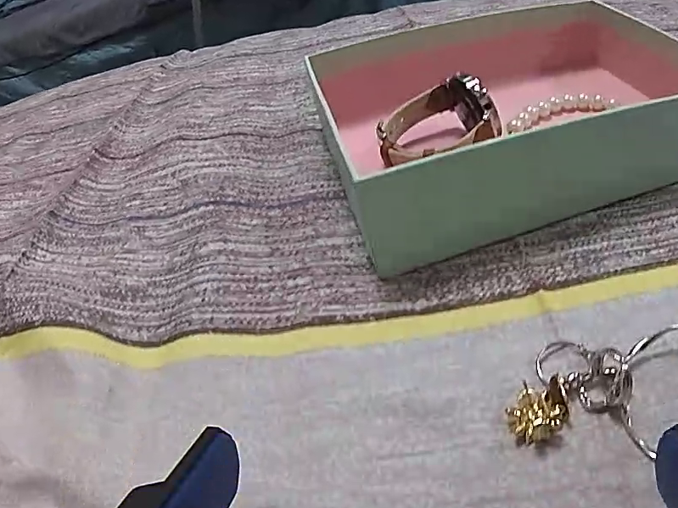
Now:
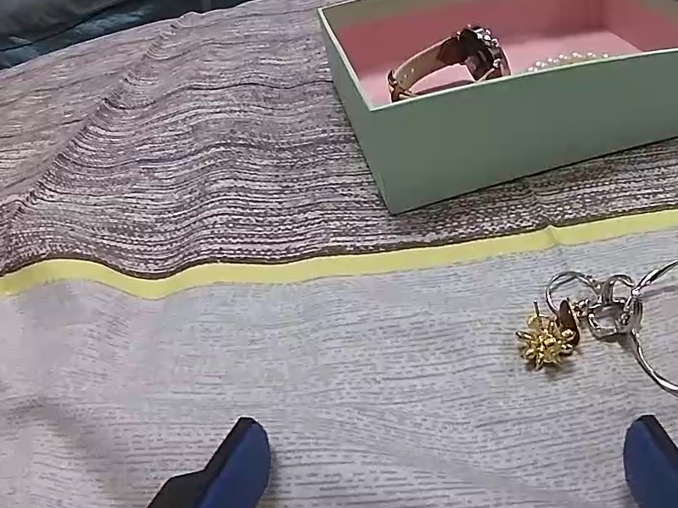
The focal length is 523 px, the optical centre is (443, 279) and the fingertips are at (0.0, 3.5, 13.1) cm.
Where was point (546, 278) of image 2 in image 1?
[536, 348]
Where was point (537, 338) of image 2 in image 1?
[526, 414]
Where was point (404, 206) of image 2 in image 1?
[394, 270]
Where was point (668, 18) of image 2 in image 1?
[660, 56]
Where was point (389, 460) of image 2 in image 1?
out of view
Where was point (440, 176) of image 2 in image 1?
[430, 240]
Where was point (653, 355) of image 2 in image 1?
[644, 426]
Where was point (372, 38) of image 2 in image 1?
[361, 87]
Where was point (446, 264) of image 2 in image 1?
[437, 334]
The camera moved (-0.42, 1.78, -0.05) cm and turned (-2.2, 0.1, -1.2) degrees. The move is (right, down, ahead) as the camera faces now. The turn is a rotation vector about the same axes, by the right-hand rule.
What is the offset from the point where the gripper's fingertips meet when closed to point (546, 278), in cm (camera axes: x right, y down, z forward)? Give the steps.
Same point in image 1: (536, 348)
Lens distortion: small
Corrected for the turn = (536, 348) rotated by (2.2, -0.1, 1.2) degrees = (533, 330)
Disparity in y = 330 - 278 = 52 px
Pixels from centre = 330 - 279 = 51 px
Depth = (focal length * move down - pixels from centre * move ahead) / disparity = (523 * 1.78 - 51 * (-0.05)) / 52 = (930.94 - (-2.55)) / 52 = 933.49 / 52 = 18.0 cm
Right of the camera = (x - centre x) * depth / focal length = (546 - 443) * 18.0 / 523 = 3.5 cm
Down from the camera = (y - centre y) * depth / focal length = (278 - 279) * 18.0 / 523 = 0.0 cm
From the fingertips = (right, down, depth) - fingertips = (3.5, 0.0, 18.0) - (0.0, 3.5, 13.1) = (3.5, -3.5, 4.9) cm
If I closed now, would that point be between the fingertips? no
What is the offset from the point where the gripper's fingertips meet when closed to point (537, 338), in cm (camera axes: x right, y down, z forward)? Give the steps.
Same point in image 1: (526, 414)
Lens distortion: too large to triangulate
Depth by eye: about 15.4 cm
Right of the camera = (x - centre x) * depth / focal length = (537 - 443) * 15.4 / 523 = 2.8 cm
Down from the camera = (y - centre y) * depth / focal length = (338 - 279) * 15.4 / 523 = 1.7 cm
From the fingertips = (right, down, depth) - fingertips = (2.8, 1.7, 15.4) - (0.0, 3.5, 13.1) = (2.8, -1.8, 2.3) cm
If I closed now, would that point be between the fingertips? no
